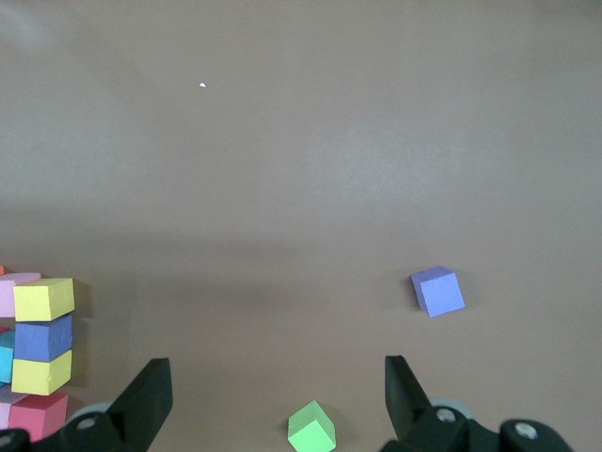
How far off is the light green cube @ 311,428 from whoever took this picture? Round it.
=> Around 61 centimetres.
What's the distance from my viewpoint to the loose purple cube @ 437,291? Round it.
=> About 58 centimetres from the camera.
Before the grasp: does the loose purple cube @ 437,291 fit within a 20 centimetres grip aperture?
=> yes
